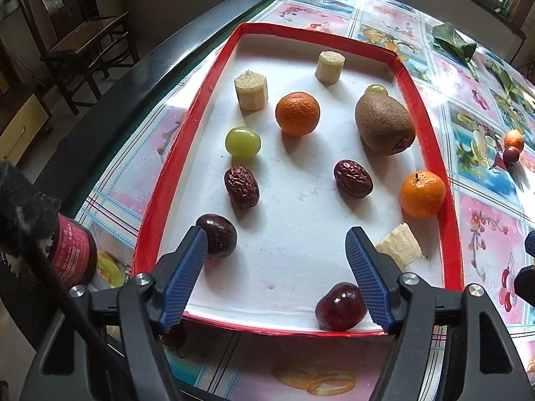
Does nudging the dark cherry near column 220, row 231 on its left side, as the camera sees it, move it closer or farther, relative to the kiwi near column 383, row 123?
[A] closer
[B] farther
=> A
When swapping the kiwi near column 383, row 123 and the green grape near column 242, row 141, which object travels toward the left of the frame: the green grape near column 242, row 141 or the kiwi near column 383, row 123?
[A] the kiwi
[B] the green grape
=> A
